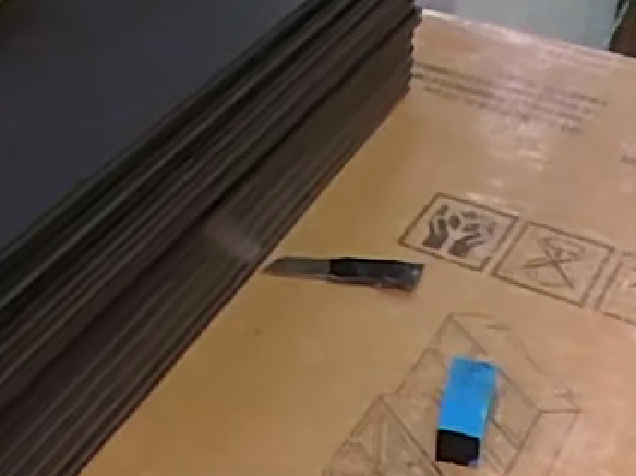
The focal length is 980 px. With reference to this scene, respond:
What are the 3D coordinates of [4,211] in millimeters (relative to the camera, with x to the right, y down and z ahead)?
(-316, -27, 1002)

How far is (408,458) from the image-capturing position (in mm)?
521

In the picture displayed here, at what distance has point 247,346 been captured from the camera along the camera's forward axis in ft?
1.937

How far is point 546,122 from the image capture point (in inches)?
30.59

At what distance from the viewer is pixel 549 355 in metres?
0.583

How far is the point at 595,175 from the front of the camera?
0.722 metres

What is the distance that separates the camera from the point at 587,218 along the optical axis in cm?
67.9

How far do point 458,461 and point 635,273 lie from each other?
0.201m

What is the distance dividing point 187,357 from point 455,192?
0.231 m

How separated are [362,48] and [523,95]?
0.152 meters

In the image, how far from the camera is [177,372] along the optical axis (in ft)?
1.894

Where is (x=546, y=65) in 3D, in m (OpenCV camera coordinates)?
(0.193, -0.146, 0.832)

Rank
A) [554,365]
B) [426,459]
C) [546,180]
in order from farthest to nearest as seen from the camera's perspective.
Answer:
[546,180] → [554,365] → [426,459]

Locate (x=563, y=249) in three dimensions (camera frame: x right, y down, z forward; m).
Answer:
(0.164, 0.007, 0.654)

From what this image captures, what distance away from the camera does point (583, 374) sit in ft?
1.866

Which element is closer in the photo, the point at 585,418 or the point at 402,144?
the point at 585,418

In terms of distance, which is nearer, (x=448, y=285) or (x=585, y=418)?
(x=585, y=418)

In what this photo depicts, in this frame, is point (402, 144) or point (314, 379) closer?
point (314, 379)

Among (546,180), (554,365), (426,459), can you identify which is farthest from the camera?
(546,180)

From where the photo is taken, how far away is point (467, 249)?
65.8cm

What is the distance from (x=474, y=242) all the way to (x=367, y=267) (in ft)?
0.263

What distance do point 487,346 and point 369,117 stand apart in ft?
0.830

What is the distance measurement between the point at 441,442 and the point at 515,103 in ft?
1.213
